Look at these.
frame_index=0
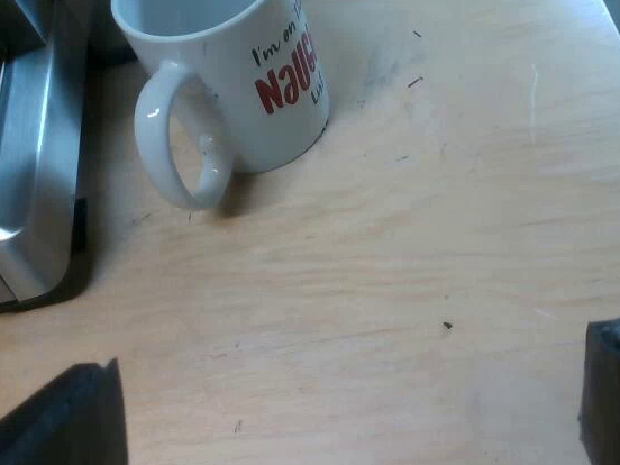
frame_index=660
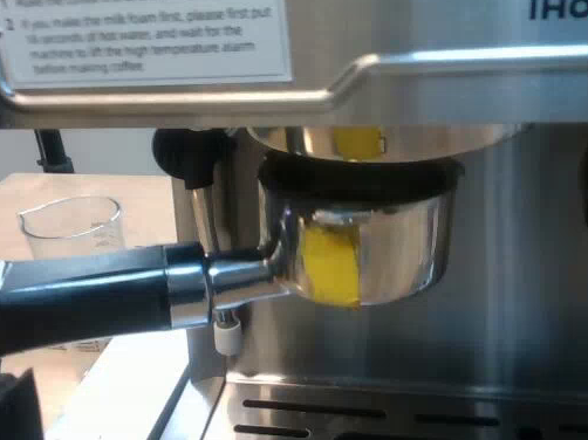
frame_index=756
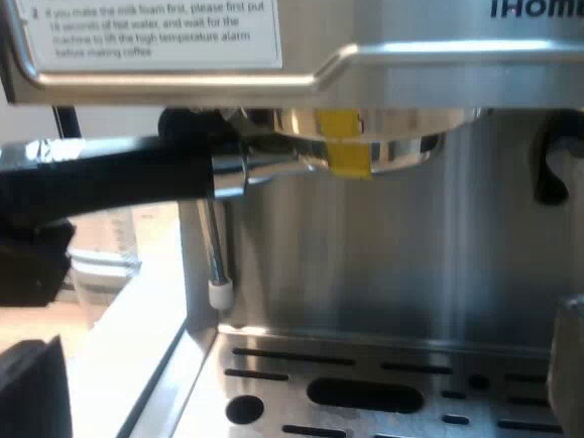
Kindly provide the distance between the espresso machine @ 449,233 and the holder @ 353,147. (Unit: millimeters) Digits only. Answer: 117
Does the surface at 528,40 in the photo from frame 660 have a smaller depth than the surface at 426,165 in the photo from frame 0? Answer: Yes.
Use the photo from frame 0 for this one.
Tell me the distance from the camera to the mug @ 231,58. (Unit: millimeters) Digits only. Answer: 298
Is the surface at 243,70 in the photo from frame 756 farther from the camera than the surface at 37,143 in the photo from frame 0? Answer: No.
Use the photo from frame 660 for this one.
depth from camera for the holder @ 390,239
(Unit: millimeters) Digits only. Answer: 203
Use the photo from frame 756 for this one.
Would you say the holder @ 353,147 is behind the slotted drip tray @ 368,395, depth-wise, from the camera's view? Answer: No.
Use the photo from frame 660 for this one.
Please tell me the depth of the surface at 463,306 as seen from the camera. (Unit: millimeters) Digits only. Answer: 309
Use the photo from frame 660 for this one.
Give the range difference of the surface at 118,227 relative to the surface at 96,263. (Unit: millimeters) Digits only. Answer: 185
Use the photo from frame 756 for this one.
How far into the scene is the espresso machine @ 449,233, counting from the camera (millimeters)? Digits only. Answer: 299
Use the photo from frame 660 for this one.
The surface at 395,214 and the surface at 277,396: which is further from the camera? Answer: surface at 277,396
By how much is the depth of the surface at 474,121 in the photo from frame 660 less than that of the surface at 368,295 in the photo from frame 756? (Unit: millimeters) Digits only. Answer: 163
